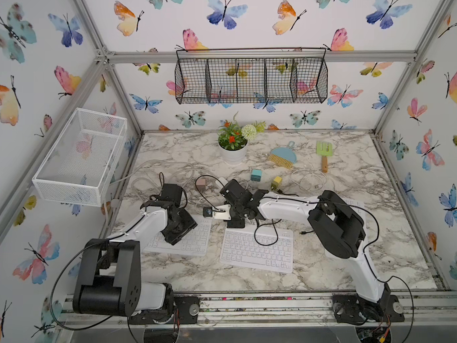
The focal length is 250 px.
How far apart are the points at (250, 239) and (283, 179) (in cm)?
29.4
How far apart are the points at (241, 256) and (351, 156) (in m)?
0.66
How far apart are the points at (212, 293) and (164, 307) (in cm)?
18.9
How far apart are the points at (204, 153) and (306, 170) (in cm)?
46.1
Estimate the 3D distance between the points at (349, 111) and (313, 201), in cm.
75.1
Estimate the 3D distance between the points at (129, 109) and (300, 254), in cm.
94.8
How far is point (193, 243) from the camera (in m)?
0.88
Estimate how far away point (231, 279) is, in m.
0.81
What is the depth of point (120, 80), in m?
1.05
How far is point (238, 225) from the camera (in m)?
0.85
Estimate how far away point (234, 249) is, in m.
0.87
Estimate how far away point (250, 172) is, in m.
1.08
